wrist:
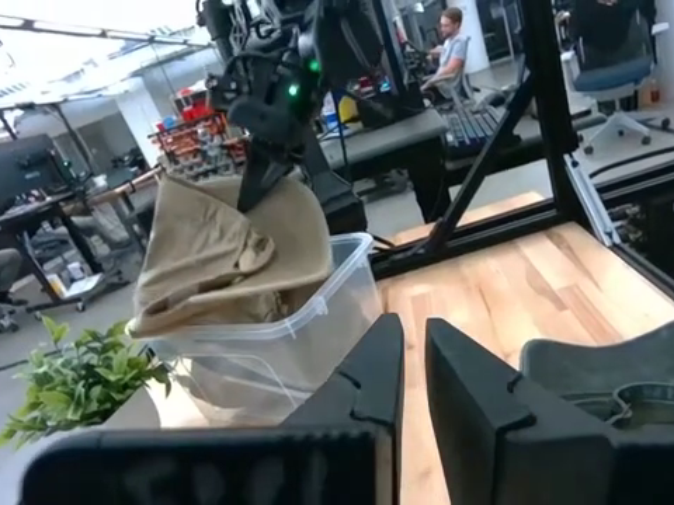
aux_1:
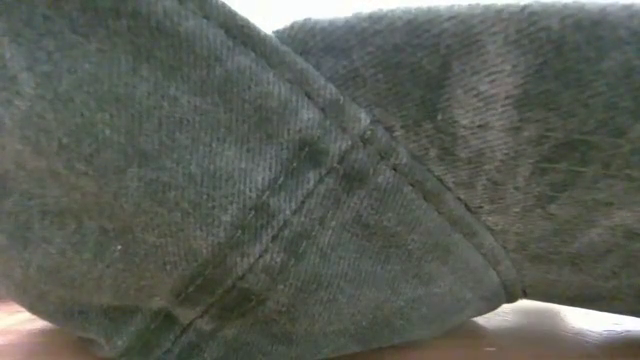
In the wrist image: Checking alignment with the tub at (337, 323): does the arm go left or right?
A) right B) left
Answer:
B
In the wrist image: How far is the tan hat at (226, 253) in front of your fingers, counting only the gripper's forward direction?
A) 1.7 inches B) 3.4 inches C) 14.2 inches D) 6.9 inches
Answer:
C
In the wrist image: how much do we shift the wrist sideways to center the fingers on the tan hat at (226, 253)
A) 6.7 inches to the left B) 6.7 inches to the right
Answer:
A
